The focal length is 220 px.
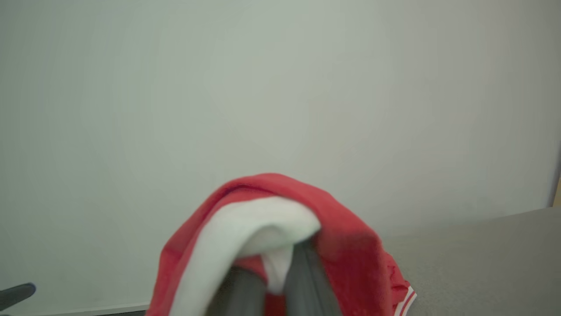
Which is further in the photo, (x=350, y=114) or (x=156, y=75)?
(x=350, y=114)

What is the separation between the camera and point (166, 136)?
624mm

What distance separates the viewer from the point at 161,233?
2.239ft

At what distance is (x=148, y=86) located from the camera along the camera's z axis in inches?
23.16

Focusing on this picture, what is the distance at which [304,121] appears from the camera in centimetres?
66.9

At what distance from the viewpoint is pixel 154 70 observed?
0.582m

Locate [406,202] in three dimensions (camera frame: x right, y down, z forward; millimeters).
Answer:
(466, 103, 780)

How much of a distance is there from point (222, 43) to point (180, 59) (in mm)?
124

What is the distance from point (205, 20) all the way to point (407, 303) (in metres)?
0.765

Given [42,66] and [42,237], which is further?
[42,237]

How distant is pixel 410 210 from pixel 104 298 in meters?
1.124

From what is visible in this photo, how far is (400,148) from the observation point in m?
0.727

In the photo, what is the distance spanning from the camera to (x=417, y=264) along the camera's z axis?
1.276ft

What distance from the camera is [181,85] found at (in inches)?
23.62

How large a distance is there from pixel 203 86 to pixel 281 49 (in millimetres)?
247

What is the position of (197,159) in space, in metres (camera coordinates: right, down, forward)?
(-0.249, -0.047, 0.650)

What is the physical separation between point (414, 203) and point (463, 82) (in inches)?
17.56

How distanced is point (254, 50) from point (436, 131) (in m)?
0.659

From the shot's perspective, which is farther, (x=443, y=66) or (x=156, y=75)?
(x=443, y=66)

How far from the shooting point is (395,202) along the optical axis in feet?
2.541

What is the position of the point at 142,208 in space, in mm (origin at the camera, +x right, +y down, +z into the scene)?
(-424, 104, 658)
